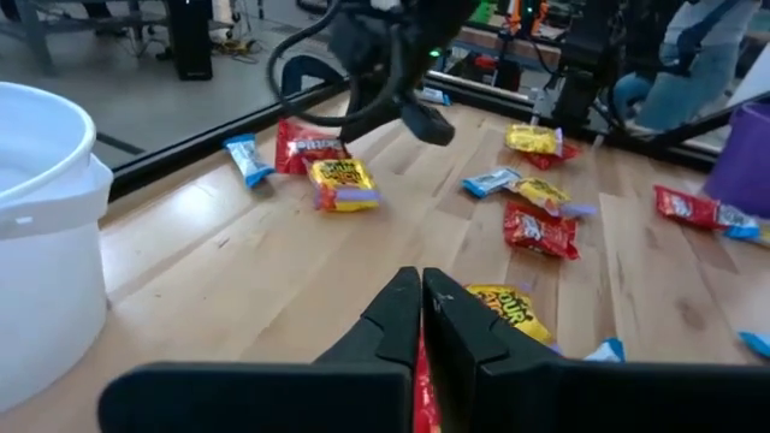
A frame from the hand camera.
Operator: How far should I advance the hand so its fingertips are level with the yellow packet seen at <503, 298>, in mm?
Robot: 134 mm
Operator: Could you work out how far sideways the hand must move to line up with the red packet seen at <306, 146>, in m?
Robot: left by 0.097 m
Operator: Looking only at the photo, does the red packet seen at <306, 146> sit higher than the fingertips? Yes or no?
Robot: yes
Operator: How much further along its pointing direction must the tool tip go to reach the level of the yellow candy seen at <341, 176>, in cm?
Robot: 27.2 cm
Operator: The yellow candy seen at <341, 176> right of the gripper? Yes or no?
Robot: no
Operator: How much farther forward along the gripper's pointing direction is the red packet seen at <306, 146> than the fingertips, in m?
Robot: 0.319 m
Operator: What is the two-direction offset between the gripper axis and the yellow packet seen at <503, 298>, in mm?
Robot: right by 68 mm, down by 85 mm
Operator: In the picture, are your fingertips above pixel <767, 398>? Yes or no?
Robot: yes
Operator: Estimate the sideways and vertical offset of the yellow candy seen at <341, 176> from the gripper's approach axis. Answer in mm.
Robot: left by 56 mm, down by 34 mm
